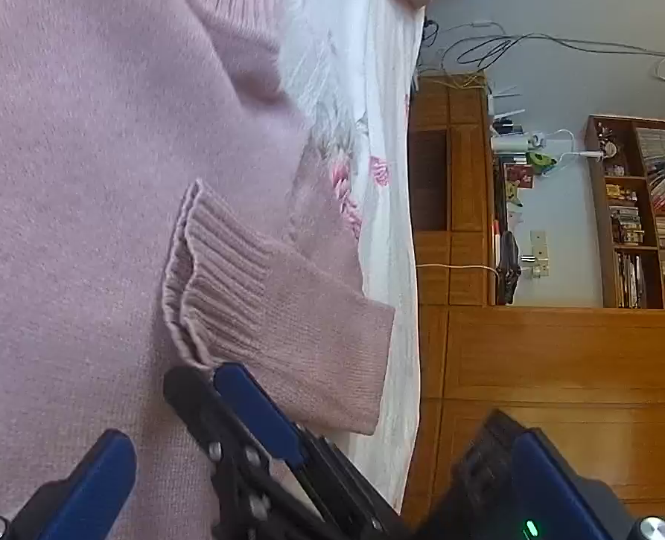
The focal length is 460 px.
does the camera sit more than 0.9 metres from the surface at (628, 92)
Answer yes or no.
Yes
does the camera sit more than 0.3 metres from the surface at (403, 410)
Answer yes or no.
Yes
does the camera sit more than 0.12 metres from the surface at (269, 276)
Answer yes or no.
Yes
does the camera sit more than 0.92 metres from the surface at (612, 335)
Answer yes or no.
Yes
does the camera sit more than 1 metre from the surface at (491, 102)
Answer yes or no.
Yes
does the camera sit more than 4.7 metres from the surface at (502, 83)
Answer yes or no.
No
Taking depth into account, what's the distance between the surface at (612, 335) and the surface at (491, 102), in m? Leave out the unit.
1.25
